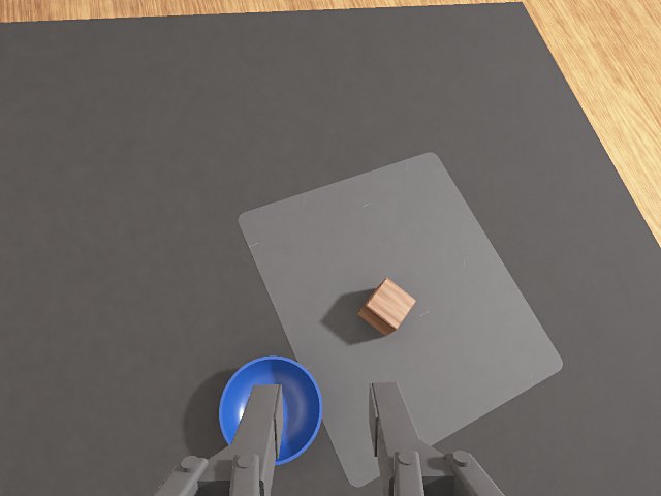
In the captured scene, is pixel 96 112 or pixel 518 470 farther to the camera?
pixel 96 112

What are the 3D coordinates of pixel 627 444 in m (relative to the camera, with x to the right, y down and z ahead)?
(0.351, 0.233, 0.501)

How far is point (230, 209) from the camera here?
528 millimetres

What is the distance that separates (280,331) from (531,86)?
57.8 centimetres

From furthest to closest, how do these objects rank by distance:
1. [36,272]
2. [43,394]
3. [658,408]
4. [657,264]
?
[657,264] > [658,408] > [36,272] > [43,394]

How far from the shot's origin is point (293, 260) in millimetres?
516

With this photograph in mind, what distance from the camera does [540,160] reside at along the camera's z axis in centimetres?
64.6

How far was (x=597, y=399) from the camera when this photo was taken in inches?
20.31

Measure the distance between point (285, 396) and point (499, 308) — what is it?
0.947 ft

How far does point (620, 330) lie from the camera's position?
558mm

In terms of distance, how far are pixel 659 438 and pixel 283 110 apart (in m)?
0.634

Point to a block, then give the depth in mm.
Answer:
[386,307], 469 mm

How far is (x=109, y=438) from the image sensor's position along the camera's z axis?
414mm

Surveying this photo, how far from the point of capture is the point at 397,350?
1.627 feet

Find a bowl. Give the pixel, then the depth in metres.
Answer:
[294, 399], 0.452 metres

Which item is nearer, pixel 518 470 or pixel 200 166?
pixel 518 470

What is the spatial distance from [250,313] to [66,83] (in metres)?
0.393

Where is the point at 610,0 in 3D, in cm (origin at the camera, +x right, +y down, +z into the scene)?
(138.8, -122.5, 209.8)

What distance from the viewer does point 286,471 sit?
429 millimetres
